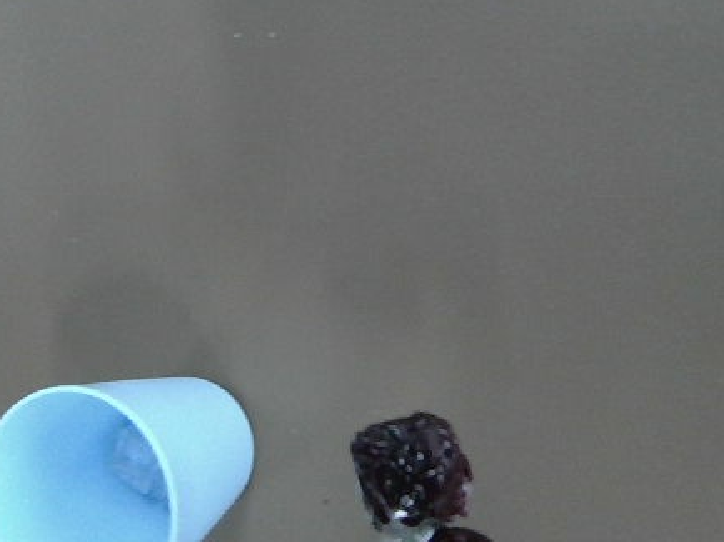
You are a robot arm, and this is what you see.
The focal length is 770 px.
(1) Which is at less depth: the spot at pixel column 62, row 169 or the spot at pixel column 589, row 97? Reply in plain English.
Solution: That's the spot at pixel column 589, row 97.
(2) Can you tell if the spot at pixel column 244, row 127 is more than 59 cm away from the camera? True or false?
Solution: False.
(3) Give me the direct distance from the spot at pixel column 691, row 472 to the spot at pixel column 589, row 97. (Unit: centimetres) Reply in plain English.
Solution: Just about 13.5 cm.
